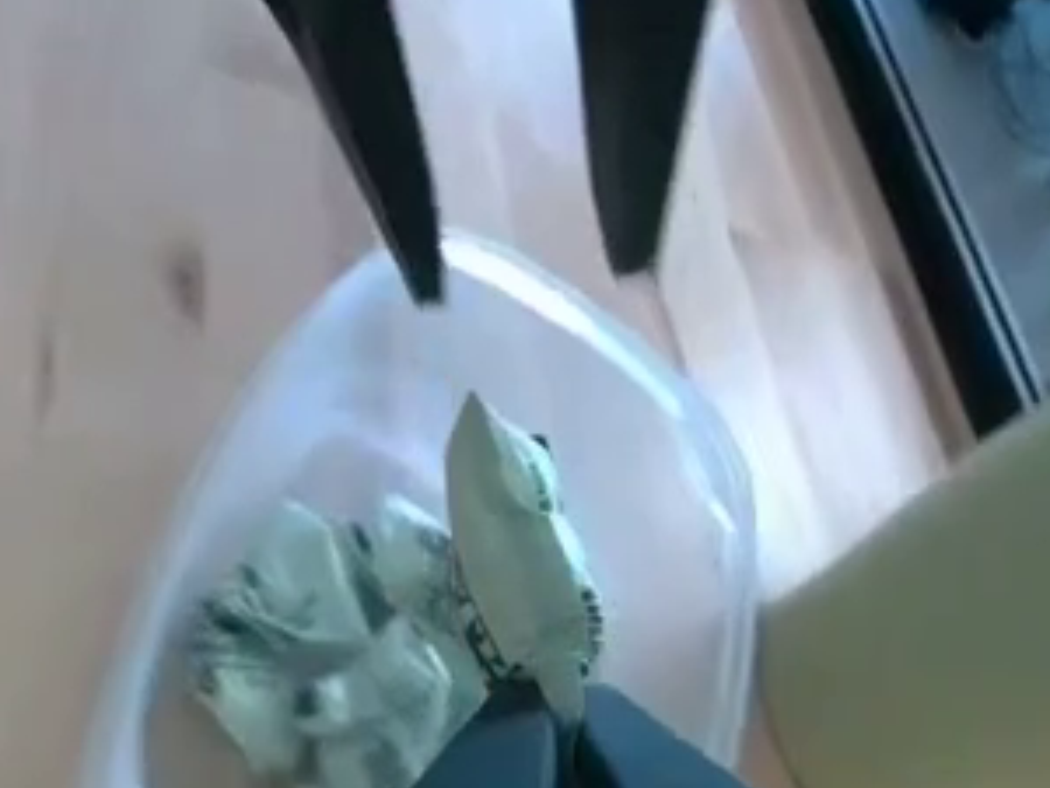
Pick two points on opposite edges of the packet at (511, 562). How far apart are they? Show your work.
Physical size ≈ 1.3 cm
Edge pixels: (456, 580), (577, 542)
Size in the image = sqrt((577 - 456)^2 + (580 - 542)^2) = 127 px
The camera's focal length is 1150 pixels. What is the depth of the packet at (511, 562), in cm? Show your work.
Depth = focal length * physical size / size in the image = 1150 * 1.3 / 127 = 11.8 cm
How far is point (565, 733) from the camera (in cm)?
9.5
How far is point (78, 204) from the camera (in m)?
0.235
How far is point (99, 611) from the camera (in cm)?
19.7
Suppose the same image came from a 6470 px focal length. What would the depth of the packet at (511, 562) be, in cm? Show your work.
Depth = focal length * physical size / size in the image = 6470 * 1.3 / 127 = 66.2 cm
